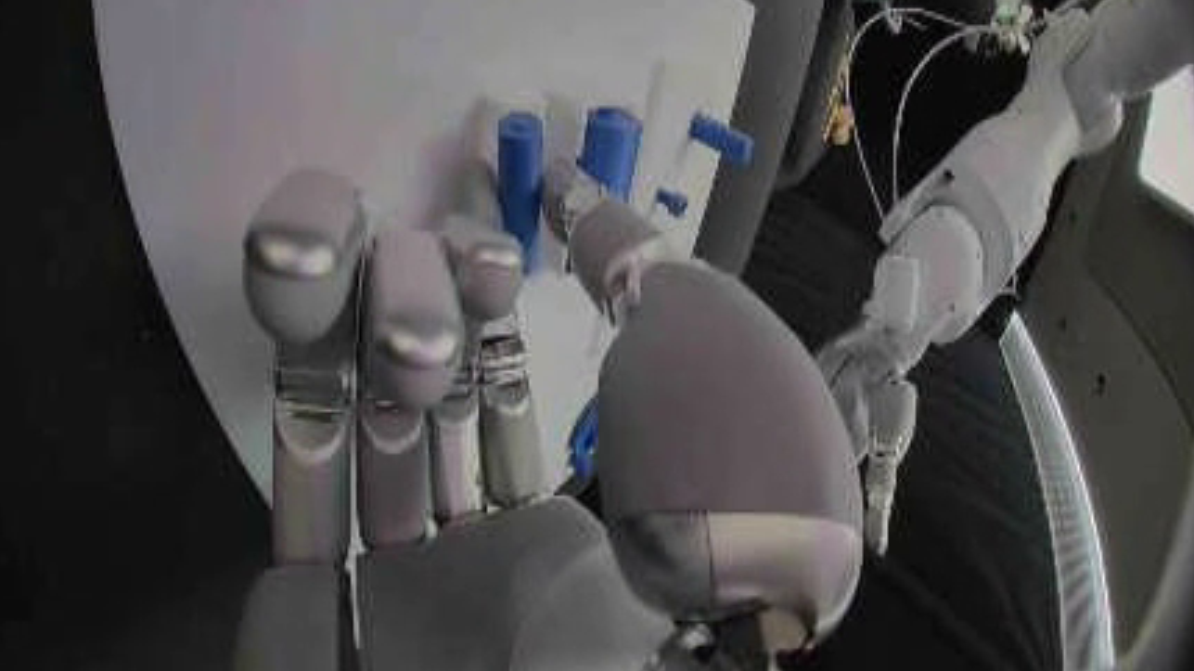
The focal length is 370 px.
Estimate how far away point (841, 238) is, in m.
1.893
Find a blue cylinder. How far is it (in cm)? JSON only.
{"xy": [610, 140], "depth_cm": 13.3}
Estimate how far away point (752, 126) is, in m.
0.374
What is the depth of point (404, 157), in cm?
11.2
